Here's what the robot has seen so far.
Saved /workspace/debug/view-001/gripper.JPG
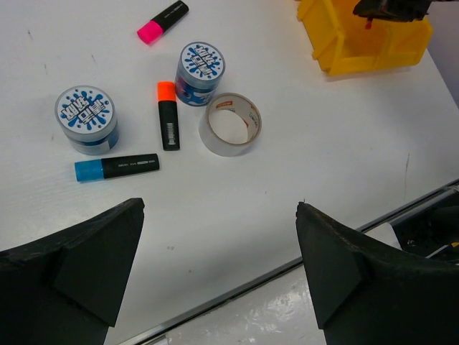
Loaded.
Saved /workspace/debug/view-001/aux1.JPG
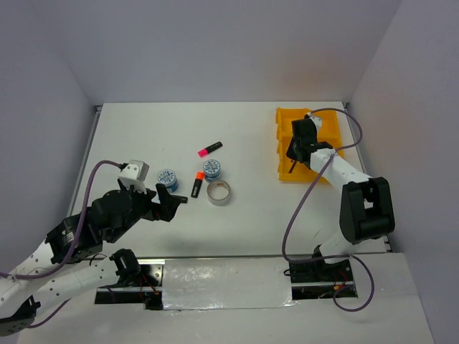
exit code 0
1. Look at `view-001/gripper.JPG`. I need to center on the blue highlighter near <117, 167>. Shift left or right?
left
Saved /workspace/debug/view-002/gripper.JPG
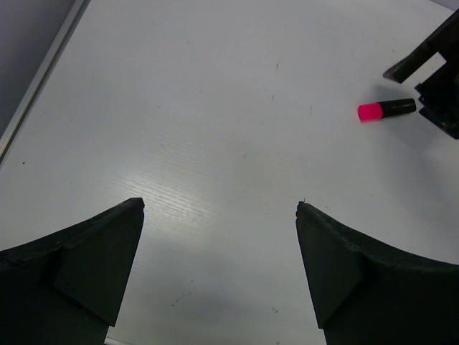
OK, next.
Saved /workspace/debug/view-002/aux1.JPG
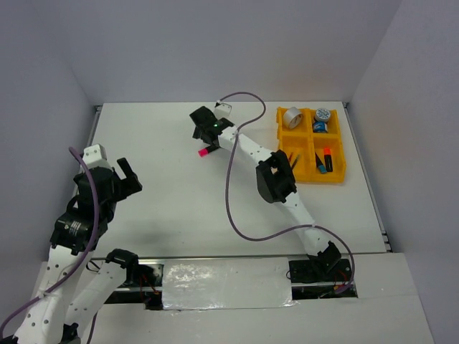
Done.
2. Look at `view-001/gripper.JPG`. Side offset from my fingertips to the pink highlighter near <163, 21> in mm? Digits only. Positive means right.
-102
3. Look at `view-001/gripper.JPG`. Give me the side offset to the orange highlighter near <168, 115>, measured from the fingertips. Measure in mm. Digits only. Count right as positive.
-84
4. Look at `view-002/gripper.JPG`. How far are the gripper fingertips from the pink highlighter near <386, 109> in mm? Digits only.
407
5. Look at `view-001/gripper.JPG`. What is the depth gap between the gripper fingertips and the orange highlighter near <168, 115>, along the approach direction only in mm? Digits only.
243
